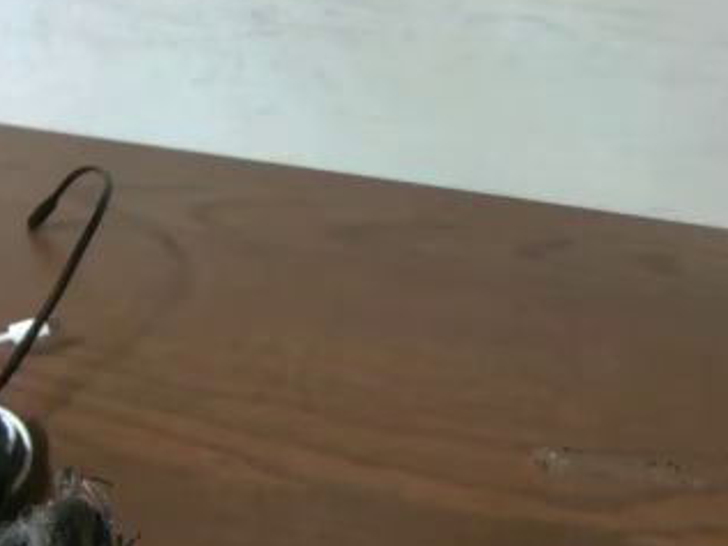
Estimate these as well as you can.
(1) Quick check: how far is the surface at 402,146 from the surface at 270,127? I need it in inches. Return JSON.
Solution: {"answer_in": 4.3}
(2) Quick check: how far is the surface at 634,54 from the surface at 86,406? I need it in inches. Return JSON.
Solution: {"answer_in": 17.1}
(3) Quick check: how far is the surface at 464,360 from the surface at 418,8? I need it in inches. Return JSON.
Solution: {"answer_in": 11.3}
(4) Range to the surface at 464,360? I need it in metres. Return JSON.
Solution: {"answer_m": 0.415}
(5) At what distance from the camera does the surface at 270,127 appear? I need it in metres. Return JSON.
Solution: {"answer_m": 0.638}
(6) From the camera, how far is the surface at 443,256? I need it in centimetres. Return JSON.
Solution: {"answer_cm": 52.1}
